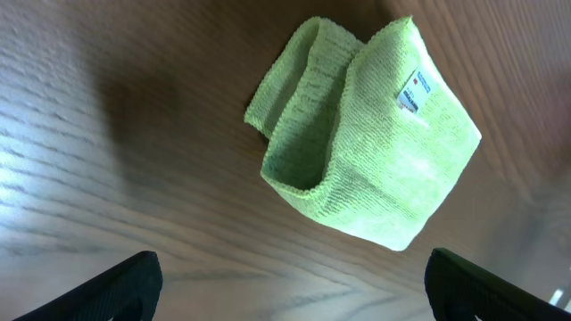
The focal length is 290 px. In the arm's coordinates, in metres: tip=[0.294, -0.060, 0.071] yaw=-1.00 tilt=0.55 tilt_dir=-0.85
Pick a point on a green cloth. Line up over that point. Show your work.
Green cloth: pixel (366, 160)
Spot straight below the gripper: (208, 172)
Error right in the picture ≈ 0.079 m
Error up in the picture ≈ 0.006 m
Picture right, in the arm's axes = (cos(yaw), sin(yaw)) = (cos(-1.00), sin(-1.00)) = (0.540, -0.841)
Picture up, in the arm's axes = (-sin(yaw), cos(yaw)) = (0.841, 0.540)
Move = error right × picture right + error up × picture up = 0.079 × (0.540, -0.841) + 0.006 × (0.841, 0.540) = (0.048, -0.063) m
Target = tip + move = (0.294, -0.060) + (0.048, -0.063) = (0.342, -0.123) m
Distance to move = √(0.048² + (-0.063)²) = 0.079 m
Lined up before the move (within 0.02 m)? 0.079 ≥ 0.02, so no
